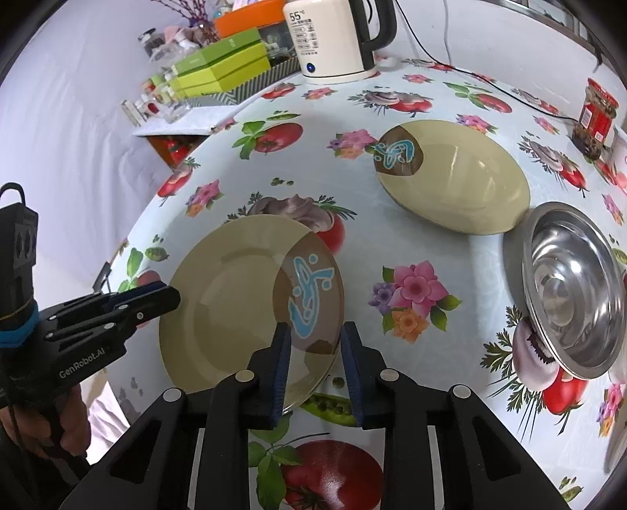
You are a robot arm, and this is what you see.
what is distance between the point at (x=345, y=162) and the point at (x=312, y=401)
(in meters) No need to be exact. roughly 0.21 meters
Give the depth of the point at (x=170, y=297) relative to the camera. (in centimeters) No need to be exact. roughly 16 centimeters
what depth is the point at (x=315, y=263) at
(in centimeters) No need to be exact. roughly 14 centimeters
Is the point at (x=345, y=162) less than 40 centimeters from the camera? yes
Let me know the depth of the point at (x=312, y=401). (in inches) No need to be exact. roughly 5 inches
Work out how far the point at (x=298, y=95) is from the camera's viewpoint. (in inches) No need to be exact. roughly 13 inches
